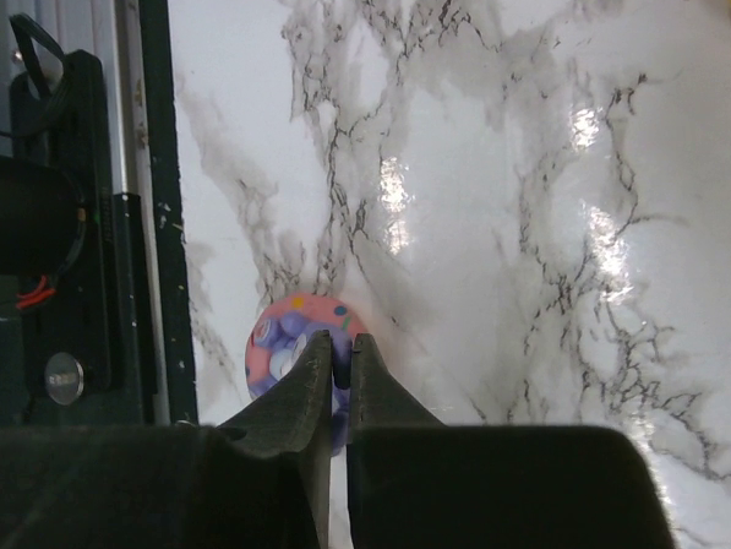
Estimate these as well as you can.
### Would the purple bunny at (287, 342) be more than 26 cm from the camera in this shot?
nope

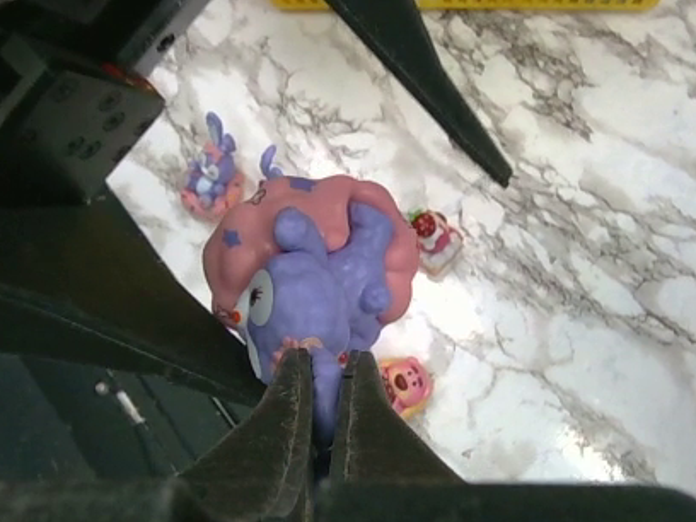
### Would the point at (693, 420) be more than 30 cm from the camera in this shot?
yep

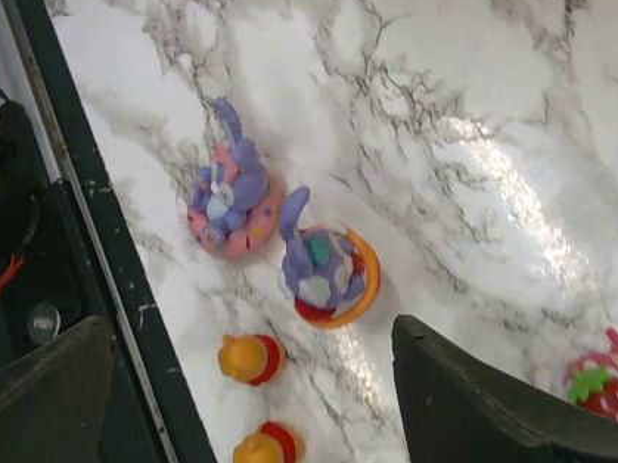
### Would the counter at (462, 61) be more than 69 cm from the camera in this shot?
nope

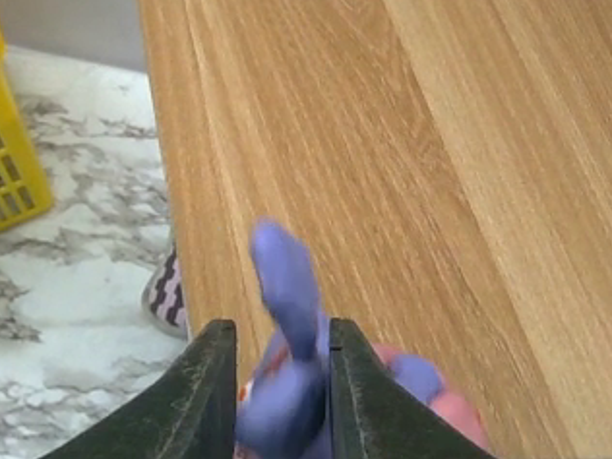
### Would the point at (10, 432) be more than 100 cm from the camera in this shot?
nope

